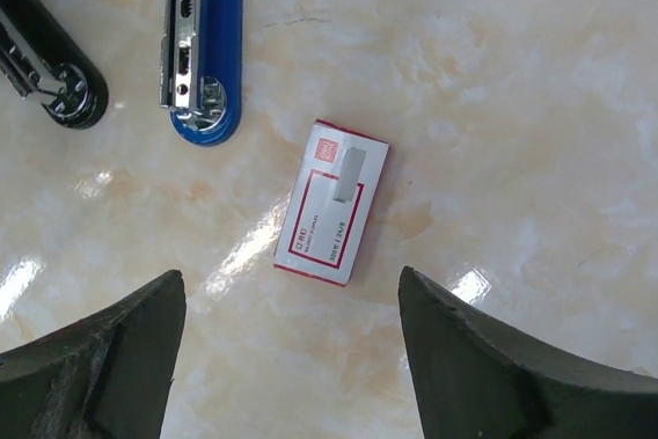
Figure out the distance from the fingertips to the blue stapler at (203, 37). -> About 5.2 inches
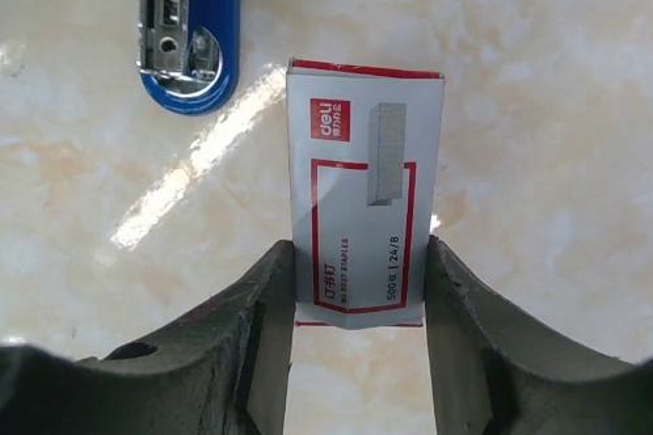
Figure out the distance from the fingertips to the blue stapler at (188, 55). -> About 3.7 inches
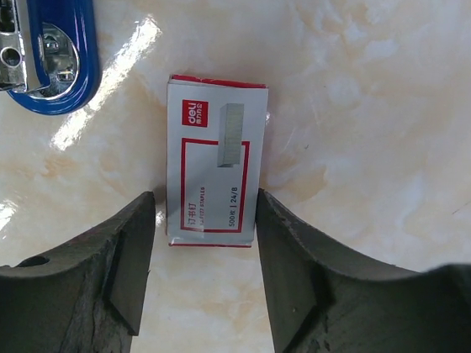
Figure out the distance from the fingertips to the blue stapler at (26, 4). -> About 3.9 inches
